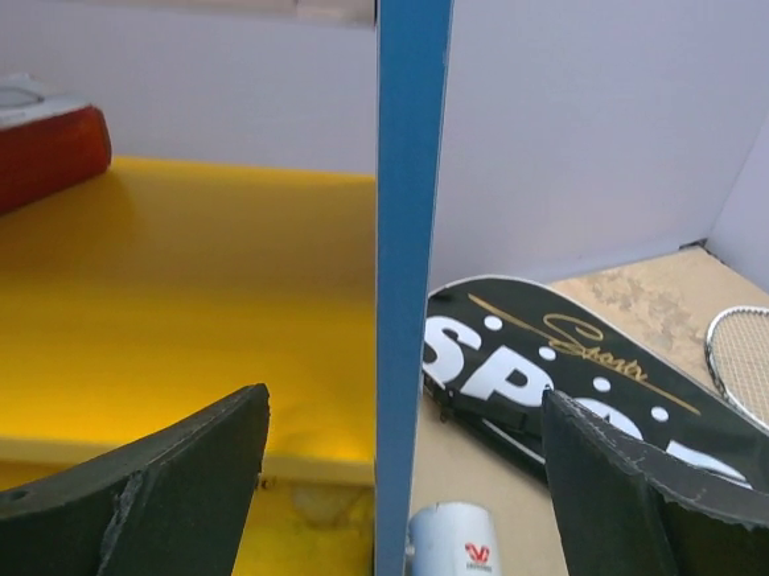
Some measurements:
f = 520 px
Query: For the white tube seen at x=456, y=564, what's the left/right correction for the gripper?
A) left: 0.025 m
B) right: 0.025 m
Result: B
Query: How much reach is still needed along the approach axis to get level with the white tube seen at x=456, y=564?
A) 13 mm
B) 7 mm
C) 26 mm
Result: C
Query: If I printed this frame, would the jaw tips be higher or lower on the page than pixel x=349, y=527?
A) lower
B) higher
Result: B
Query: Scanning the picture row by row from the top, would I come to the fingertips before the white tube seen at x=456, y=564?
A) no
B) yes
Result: B
